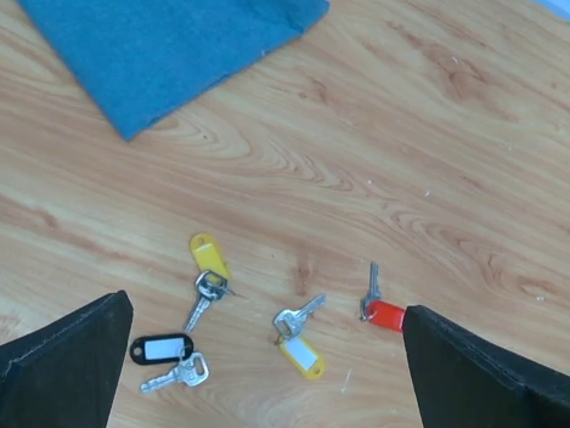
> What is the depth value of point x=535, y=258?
50.8 cm from the camera.
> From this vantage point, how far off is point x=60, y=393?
The depth is 9.7 cm.
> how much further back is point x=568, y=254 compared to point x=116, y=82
Point x=568, y=254 sits 14.0 cm further back.
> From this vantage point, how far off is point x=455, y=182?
It's roughly 49.5 cm from the lens.
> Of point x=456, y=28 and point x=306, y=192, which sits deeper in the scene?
That would be point x=456, y=28.
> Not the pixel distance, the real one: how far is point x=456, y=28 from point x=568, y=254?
I get 27.7 cm.
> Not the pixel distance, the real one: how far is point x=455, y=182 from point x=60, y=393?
They're about 46.1 cm apart.
